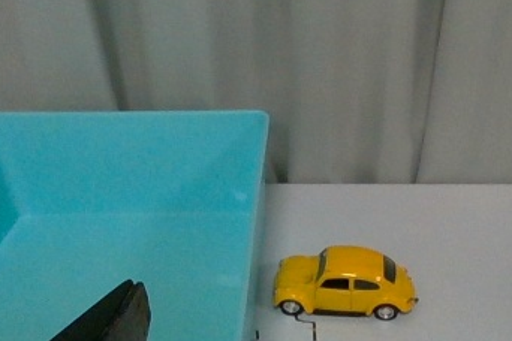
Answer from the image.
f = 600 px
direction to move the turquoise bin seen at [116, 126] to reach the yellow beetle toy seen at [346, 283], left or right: right
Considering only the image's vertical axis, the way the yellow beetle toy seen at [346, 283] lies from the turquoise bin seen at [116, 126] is down.
